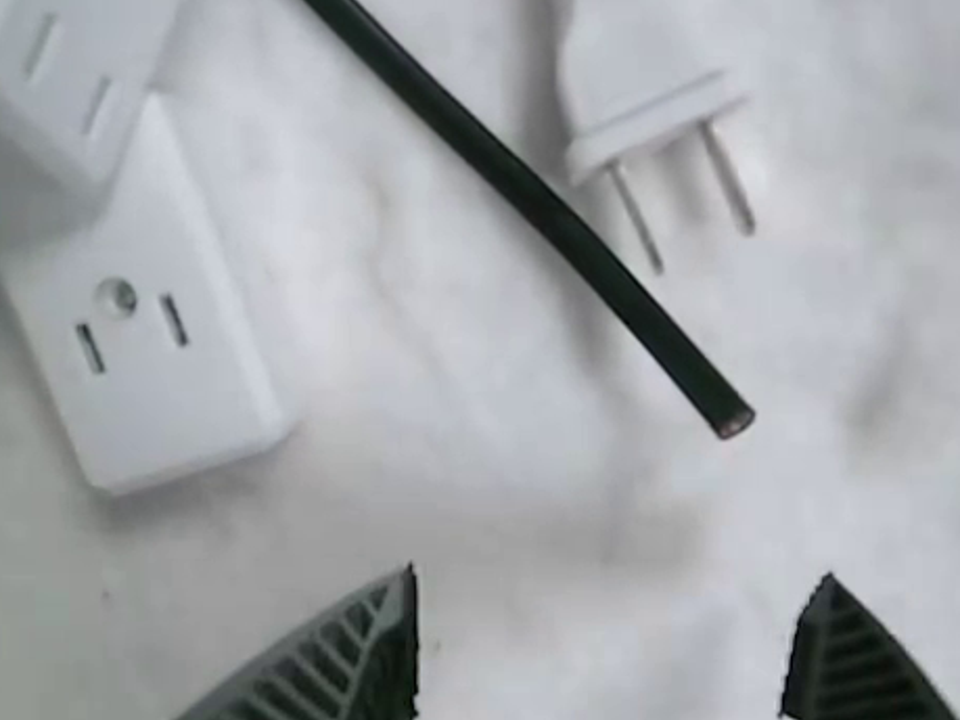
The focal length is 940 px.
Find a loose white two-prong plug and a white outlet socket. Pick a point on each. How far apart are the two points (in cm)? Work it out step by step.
Loose white two-prong plug: at (649, 80), depth ≈ 11.9 cm
White outlet socket: at (147, 342), depth ≈ 12.3 cm
Difference across the image ≈ 7.2 cm
Depth difference = 12.3 - 11.9 = 0.4 cm
Distance = √(difference across the image² + depth difference²) = √(7.2² + 0.4²) = 7.2 cm
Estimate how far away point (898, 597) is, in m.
0.137
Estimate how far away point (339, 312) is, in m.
0.140
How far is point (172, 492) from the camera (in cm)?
14.9
